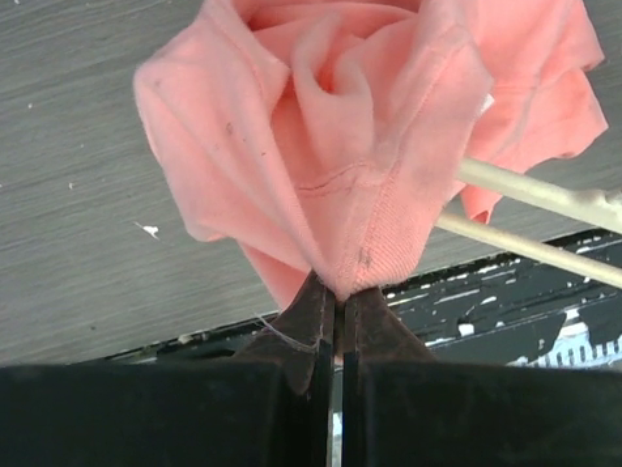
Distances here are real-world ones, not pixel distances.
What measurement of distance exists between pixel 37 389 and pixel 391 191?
107mm

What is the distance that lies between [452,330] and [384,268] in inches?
14.00

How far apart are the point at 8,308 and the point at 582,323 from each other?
50.3 cm

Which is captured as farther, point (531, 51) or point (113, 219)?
point (113, 219)

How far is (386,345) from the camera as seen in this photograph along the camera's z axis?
87mm

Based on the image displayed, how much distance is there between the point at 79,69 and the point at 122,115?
44 mm

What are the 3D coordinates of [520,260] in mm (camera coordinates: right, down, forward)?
(180, 24, 430)

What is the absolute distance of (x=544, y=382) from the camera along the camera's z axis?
0.03m

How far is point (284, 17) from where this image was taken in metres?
0.33

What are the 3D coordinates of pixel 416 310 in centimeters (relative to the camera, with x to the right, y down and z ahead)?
(9.3, 6.7, 44.7)

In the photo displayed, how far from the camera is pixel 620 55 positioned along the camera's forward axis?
373mm

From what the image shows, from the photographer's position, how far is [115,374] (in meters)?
0.04

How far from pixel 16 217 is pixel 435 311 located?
357mm

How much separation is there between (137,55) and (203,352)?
0.830 ft

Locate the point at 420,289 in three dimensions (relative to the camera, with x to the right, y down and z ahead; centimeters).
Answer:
(9.5, 4.9, 44.1)

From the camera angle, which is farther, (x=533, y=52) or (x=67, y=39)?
(x=67, y=39)

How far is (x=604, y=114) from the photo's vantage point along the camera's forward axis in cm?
38.9

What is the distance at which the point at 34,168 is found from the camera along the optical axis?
41.1 centimetres

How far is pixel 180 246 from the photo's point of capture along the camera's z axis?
16.93 inches

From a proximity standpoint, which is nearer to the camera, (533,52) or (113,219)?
(533,52)

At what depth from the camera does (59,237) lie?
16.92 inches

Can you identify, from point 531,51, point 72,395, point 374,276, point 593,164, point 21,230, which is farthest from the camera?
point 21,230

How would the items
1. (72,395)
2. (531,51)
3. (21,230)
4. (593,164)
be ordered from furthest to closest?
(21,230), (593,164), (531,51), (72,395)
